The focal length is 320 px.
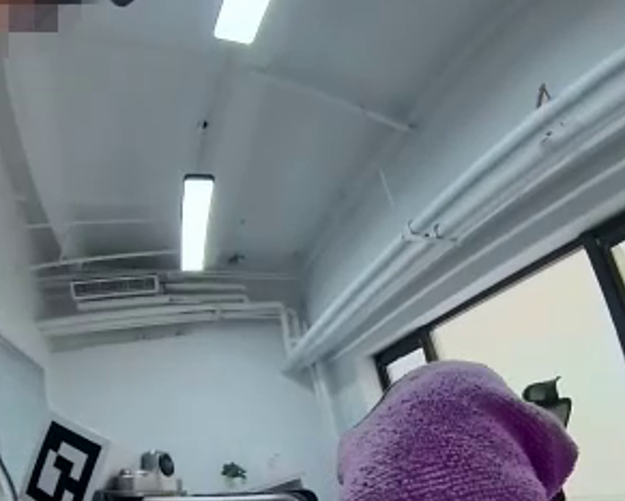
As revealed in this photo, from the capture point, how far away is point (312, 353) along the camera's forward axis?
3.588 metres

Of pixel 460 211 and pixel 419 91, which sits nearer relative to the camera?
pixel 460 211

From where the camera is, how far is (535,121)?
3.706ft

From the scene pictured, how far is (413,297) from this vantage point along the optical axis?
2.540 m

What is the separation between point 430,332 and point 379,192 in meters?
1.328

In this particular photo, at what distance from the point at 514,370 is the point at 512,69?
2026 mm

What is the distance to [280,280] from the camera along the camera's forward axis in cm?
444.9

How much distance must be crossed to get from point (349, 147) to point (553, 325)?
2211 millimetres

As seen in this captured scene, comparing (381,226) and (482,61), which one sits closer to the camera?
(482,61)

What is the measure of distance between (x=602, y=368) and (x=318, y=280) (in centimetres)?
313.5

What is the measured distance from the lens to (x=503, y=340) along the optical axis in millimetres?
2020

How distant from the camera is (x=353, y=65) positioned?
2350 millimetres

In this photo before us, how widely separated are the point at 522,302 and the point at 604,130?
126.9cm

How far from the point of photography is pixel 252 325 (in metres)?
4.285

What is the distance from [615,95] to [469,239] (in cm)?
124.5

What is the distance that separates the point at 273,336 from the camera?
168.49 inches

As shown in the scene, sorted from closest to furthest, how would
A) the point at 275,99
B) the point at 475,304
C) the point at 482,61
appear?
the point at 482,61
the point at 475,304
the point at 275,99

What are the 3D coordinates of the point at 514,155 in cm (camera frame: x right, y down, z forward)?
(82.2, -46.4, 126.4)

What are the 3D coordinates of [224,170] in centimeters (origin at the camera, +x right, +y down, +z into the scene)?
(-76.2, -68.6, 305.0)

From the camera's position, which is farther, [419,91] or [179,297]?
[179,297]

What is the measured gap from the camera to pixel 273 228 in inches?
147.58

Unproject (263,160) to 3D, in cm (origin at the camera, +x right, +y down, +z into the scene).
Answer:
(-43.0, -76.5, 301.2)

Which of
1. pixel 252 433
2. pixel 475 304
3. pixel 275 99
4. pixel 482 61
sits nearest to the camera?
pixel 482 61
